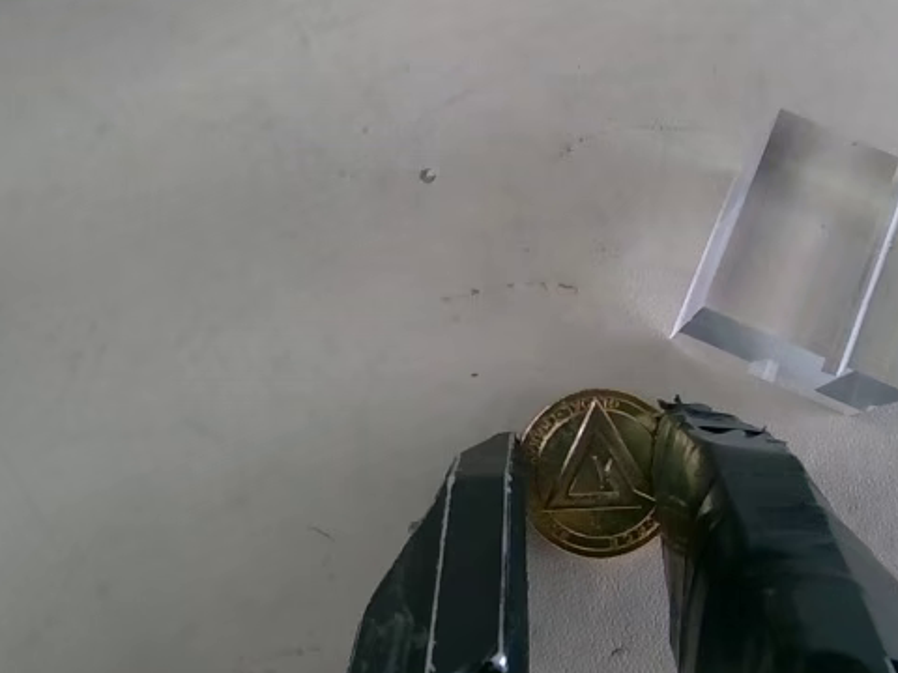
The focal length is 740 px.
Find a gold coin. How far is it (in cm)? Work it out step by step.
Position in the image: (590, 443)
Endpoints: (590, 389), (590, 556)
Size in pixels = 556 - 389 = 167 px
True size ≈ 2.2 cm
Distance = focal length * true size / size in pixels = 740 * 2.2 / 167 = 9.7 cm
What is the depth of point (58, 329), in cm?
10.1
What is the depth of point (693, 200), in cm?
10.8
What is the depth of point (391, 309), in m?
0.10
